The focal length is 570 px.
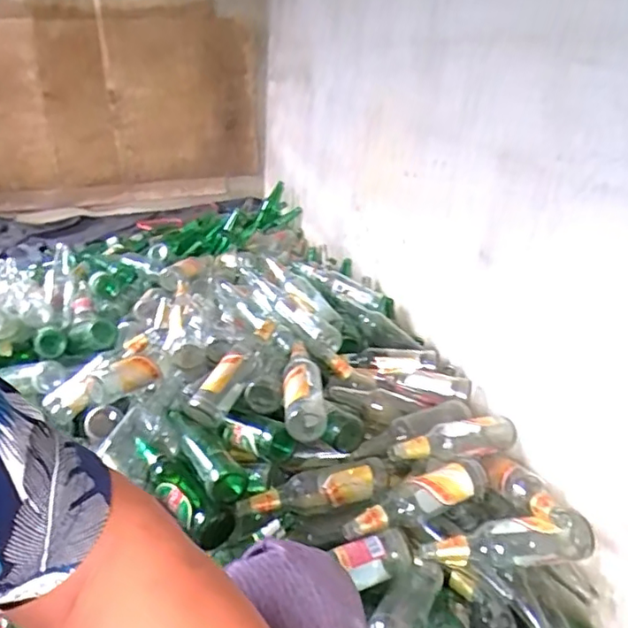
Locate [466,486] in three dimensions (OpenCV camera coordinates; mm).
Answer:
(246, 279, 928)

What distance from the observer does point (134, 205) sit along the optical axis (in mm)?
2707

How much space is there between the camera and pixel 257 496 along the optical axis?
36.57 inches

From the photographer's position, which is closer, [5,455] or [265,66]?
[5,455]

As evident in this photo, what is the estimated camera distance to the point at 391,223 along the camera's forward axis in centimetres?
144.0

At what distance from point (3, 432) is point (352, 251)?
1548 mm

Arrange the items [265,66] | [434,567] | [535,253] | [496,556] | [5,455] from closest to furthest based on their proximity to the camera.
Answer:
[5,455]
[496,556]
[434,567]
[535,253]
[265,66]

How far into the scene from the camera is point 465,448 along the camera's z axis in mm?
1022

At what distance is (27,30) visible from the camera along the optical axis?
7.911 feet

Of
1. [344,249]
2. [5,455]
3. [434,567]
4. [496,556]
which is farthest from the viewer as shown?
[344,249]

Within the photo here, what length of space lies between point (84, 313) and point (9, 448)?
119.4 cm

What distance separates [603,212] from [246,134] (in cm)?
193.7

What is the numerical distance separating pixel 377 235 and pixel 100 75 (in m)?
1.78

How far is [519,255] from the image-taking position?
41.39 inches

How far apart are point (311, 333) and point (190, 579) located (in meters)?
0.84

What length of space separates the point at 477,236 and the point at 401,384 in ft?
1.09

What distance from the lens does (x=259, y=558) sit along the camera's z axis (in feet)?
1.36

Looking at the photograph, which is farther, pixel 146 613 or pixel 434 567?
pixel 434 567

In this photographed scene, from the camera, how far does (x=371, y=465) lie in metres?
0.98

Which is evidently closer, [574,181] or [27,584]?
[27,584]

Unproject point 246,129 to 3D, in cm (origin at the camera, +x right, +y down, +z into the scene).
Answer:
(-29.4, -80.2, 250.1)

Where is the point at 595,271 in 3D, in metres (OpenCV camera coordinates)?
(0.474, -0.072, 0.967)

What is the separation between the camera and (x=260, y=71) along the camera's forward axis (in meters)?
2.28
